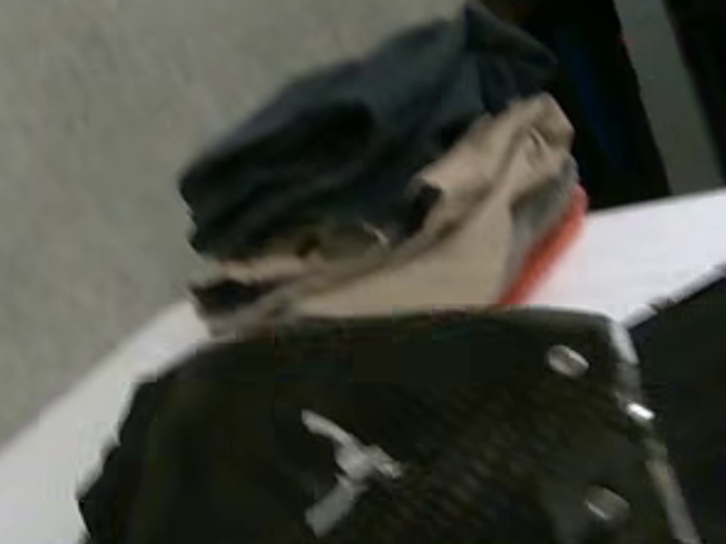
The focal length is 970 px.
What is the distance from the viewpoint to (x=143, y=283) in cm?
97.4

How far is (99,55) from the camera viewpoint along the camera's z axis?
0.962 m

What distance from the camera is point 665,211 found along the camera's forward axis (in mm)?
704

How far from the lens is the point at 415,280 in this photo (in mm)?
573

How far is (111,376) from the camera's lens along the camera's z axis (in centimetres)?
86.6

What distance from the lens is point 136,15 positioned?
1.014m

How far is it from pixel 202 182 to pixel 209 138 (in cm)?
47.1

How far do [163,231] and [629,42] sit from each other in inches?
39.31

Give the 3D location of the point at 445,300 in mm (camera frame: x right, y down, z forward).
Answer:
(48, 16, 568)

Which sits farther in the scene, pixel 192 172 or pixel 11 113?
pixel 11 113

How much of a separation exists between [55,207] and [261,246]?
34.6 cm

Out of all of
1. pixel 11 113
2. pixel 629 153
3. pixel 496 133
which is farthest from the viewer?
pixel 629 153

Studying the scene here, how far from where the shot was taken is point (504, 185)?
23.89 inches

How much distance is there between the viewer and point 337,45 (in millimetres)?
1337

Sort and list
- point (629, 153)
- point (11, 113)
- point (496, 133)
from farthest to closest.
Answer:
1. point (629, 153)
2. point (11, 113)
3. point (496, 133)

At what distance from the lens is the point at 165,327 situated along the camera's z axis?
3.086ft

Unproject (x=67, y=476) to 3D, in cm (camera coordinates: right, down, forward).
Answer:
(-21.1, 14.5, 69.7)

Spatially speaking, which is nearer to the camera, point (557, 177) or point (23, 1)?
point (557, 177)

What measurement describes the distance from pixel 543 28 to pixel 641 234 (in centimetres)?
130.9

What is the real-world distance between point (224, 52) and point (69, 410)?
1.607 feet

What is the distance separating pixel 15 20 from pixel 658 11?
1119 millimetres

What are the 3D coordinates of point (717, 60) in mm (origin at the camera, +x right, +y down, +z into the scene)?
(644, -387, 1727)

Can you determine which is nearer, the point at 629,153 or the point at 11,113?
the point at 11,113
